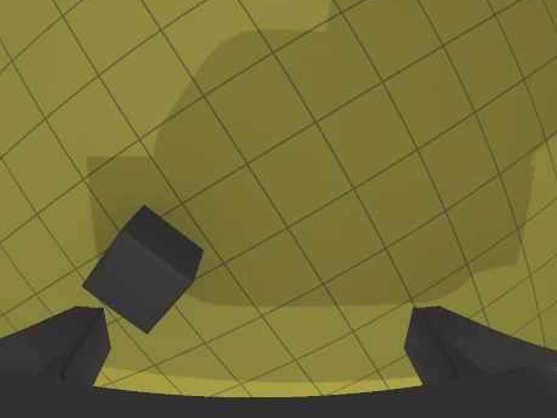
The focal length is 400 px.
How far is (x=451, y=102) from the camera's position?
0.330 ft

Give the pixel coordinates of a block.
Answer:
(144, 269)

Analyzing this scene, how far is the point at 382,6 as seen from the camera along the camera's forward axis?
9.2 centimetres

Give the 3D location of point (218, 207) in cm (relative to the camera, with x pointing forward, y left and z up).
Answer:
(10.7, 1.6, 0.0)

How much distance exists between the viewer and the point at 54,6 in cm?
8.7

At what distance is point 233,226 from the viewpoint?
109 mm

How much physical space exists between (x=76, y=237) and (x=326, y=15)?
0.10m

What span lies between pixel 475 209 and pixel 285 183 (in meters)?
0.06

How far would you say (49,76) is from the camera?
3.65 inches

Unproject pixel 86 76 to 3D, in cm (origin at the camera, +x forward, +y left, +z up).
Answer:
(9.4, 5.1, 3.5)

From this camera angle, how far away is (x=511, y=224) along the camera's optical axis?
0.371ft

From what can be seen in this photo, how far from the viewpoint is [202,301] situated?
11.5 cm

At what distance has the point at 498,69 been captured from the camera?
0.10 meters
